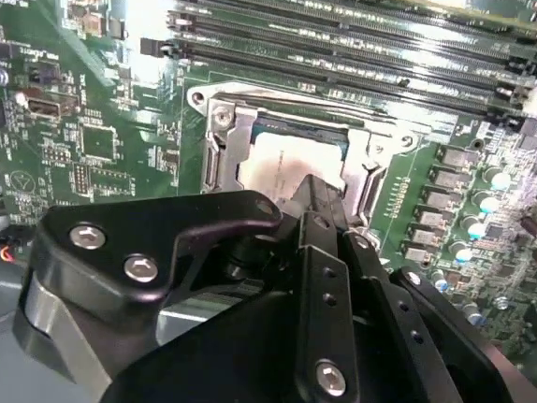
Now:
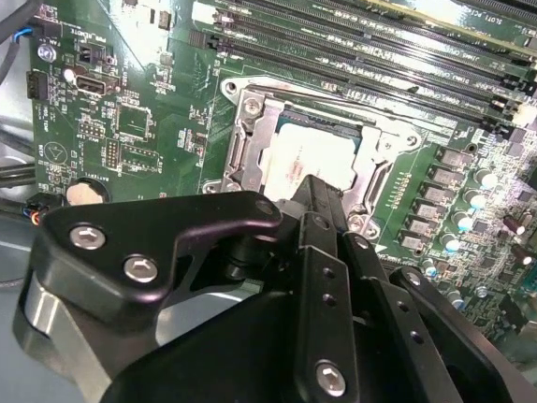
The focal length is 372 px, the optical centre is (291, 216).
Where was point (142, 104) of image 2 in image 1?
[106, 123]
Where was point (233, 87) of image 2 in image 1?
[200, 97]
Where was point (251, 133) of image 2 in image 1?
[224, 146]
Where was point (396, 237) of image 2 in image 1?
[398, 248]
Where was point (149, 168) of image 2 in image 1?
[121, 191]
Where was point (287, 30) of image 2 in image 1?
[253, 28]
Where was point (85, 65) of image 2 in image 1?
[40, 86]
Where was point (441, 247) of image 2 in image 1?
[451, 256]
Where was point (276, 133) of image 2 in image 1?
[252, 144]
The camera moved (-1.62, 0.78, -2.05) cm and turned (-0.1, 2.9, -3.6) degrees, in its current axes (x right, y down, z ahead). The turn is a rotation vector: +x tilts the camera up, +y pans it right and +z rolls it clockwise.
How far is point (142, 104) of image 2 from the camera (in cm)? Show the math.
Match in image 1: (106, 123)
Lens distortion: small
Without the rotation = (106, 123) rotated by (0.1, -2.9, 3.6) degrees = (88, 107)
Disparity in x = 88 - 142 = -54 px
Pixels from centre = 88 - 291 = -203 px
Depth = (focal length × move right - pixels from centre × move ahead) / disparity = (372 × (-1.62) - (-203) × (-2.05)) / (-54) = (-602.64 - 416.15) / (-54) = -1018.79 / (-54) = 18.9 cm
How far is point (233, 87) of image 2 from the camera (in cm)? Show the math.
Match in image 1: (200, 97)
Lens distortion: small
Without the rotation = (200, 97) rotated by (0.1, -2.9, 3.6) degrees = (188, 89)
Disparity in x = 188 - 233 = -45 px
Pixels from centre = 188 - 291 = -103 px
Depth = (focal length × move right - pixels from centre × move ahead) / disparity = (372 × (-1.62) - (-103) × (-2.05)) / (-45) = (-602.64 - 211.15) / (-45) = -813.79 / (-45) = 18.1 cm
